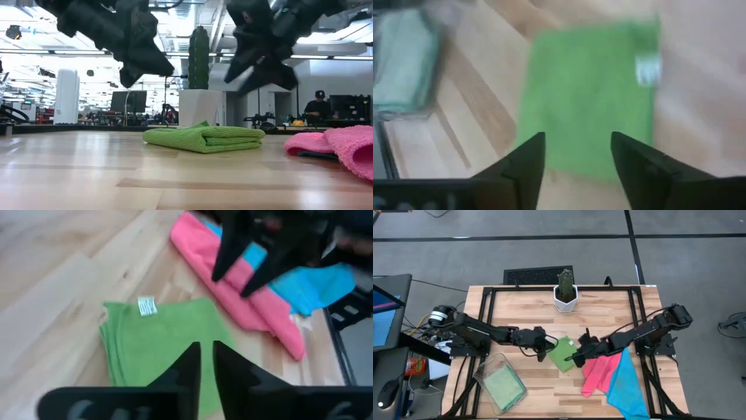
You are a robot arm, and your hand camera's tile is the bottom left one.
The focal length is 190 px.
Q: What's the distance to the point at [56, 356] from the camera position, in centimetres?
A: 18.3 centimetres.
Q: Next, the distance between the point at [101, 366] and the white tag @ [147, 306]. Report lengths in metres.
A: 0.090 metres.
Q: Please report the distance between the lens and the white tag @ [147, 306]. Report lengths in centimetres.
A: 24.5 centimetres.
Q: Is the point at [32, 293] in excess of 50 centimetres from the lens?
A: Nope.
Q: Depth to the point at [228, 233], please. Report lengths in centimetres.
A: 19.9 centimetres.
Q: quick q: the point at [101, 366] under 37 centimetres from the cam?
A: Yep.
